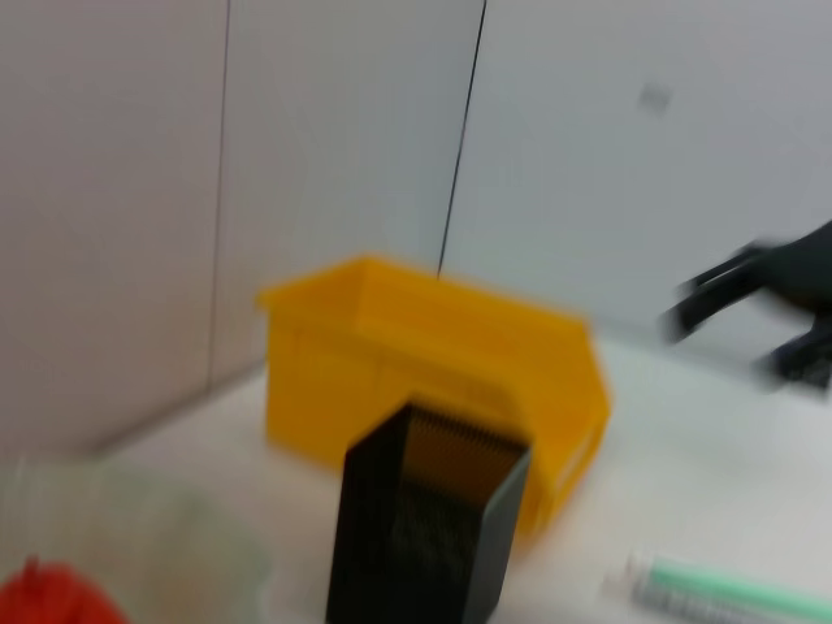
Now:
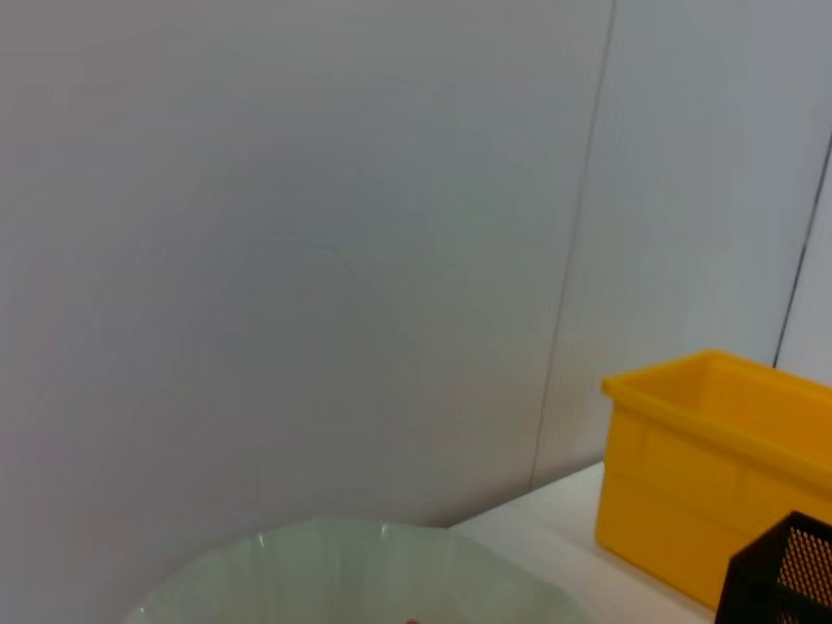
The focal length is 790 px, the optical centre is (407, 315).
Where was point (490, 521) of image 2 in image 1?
[161, 435]
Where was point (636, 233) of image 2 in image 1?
[296, 141]
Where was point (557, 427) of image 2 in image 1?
[230, 335]
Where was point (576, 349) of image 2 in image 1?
[243, 258]
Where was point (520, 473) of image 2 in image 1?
[194, 384]
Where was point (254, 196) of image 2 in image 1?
out of view
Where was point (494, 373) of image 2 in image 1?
[153, 290]
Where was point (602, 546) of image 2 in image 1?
[272, 441]
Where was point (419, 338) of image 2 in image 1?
[56, 262]
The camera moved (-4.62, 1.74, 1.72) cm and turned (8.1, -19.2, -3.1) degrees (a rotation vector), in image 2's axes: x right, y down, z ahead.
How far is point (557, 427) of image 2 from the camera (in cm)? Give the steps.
In image 1: (230, 335)
Lens distortion: small
Without the rotation = (230, 335) rotated by (-8.1, 19.2, 3.1) degrees = (494, 445)
Shift in x = 494 - 557 = -63 px
Pixels from centre = 494 - 407 = 87 px
Depth = (focal length × move right - pixels from centre × move ahead) / shift = (790 × (-4.62) - 87 × 1.72) / (-63) = (-3649.8 - 149.64) / (-63) = -3799.44 / (-63) = 60.3 cm
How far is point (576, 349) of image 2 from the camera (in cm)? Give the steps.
In image 1: (243, 258)
Lens distortion: small
Without the rotation = (243, 258) rotated by (-8.1, 19.2, 3.1) degrees = (511, 369)
Shift in x = 511 - 576 = -65 px
Pixels from centre = 511 - 407 = 104 px
Depth = (focal length × move right - pixels from centre × move ahead) / shift = (790 × (-4.62) - 104 × 1.72) / (-65) = (-3649.8 - 178.88) / (-65) = -3828.68 / (-65) = 58.9 cm
